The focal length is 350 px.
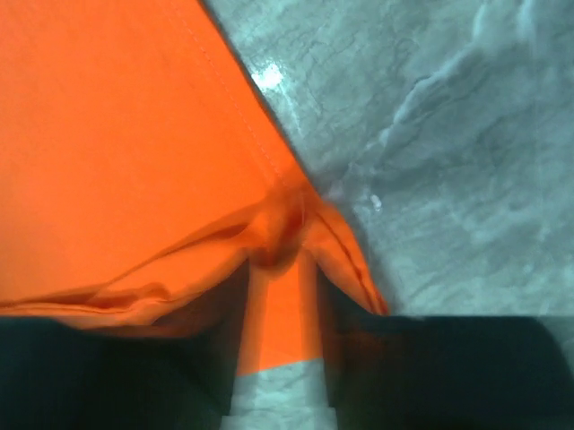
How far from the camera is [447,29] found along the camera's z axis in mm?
133

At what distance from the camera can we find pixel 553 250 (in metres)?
0.162

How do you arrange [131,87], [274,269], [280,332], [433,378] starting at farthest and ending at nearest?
[280,332]
[274,269]
[131,87]
[433,378]

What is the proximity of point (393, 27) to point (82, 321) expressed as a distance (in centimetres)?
27.6

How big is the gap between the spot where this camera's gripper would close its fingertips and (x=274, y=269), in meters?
0.051

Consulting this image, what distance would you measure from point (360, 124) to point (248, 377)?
0.191m

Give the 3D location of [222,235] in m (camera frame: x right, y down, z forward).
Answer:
(-0.040, 0.012, 0.197)

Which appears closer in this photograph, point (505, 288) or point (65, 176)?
point (505, 288)

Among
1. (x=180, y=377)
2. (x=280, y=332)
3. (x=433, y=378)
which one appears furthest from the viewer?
(x=280, y=332)

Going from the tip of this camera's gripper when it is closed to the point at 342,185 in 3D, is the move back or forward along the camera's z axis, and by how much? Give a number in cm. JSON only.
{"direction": "forward", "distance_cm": 2.1}

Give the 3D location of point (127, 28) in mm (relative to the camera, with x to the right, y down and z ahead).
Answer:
(-75, -84, 158)

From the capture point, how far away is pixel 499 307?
0.596 feet

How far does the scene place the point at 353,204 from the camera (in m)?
0.174

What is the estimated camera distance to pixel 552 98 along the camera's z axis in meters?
0.136

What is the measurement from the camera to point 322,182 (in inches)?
6.77

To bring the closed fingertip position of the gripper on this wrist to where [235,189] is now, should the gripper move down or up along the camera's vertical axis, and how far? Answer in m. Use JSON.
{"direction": "up", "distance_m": 0.031}

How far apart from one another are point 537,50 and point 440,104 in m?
0.037

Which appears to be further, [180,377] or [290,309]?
[290,309]

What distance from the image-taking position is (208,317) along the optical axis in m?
0.087

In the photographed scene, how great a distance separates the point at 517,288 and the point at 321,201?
10.7cm

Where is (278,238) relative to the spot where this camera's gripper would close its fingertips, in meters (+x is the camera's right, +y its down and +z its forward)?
(-0.003, -0.005, 0.039)

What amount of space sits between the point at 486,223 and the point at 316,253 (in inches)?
3.27

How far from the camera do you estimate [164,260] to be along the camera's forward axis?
21.6 cm

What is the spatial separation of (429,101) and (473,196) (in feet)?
0.159

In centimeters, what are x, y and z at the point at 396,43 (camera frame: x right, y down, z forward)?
(4.1, -6.8, 13.9)

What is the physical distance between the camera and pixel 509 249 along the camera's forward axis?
167 mm
